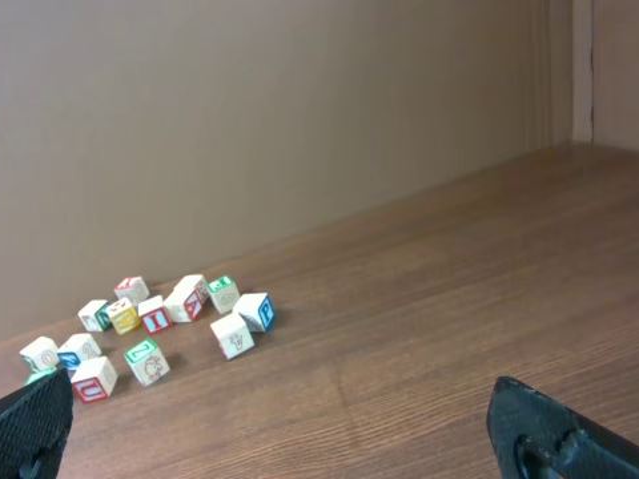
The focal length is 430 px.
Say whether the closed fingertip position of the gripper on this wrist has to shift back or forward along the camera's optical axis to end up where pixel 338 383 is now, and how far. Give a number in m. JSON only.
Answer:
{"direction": "forward", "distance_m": 0.268}

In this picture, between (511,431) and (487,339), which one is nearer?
(511,431)

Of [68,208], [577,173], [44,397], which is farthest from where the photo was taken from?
[577,173]

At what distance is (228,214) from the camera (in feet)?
2.01

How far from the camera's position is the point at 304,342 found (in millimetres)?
421

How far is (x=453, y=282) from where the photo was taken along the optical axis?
1.476 ft

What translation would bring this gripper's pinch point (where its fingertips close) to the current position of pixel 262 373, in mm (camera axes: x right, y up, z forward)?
(-44, -89, 301)

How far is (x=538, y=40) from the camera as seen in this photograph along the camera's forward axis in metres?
0.64

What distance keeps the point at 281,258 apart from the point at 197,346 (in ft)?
0.59

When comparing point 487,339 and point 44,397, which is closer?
point 44,397

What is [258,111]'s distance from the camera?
0.57 m

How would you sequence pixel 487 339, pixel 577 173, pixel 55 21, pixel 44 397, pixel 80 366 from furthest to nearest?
pixel 577 173, pixel 55 21, pixel 80 366, pixel 487 339, pixel 44 397

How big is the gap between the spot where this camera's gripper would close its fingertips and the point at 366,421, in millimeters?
253

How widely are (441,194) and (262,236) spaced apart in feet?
0.88

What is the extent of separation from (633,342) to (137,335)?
48.1cm

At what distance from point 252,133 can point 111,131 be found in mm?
183

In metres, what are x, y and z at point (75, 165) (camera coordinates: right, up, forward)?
(-0.320, 0.097, 0.537)

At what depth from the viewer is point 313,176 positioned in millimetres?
626

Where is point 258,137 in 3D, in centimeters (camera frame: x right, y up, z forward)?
(-8.4, 13.9, 58.6)

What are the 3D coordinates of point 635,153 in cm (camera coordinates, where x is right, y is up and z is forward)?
(41.6, 11.4, 60.6)

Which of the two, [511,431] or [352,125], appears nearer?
[511,431]

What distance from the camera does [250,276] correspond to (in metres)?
0.57

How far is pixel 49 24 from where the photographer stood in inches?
18.70

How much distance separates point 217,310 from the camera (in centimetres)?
51.2

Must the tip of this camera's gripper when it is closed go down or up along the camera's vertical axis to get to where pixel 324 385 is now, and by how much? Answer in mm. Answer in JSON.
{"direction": "down", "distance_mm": 88}

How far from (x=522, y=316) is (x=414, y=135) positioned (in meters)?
0.34

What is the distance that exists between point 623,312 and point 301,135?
1.345 ft
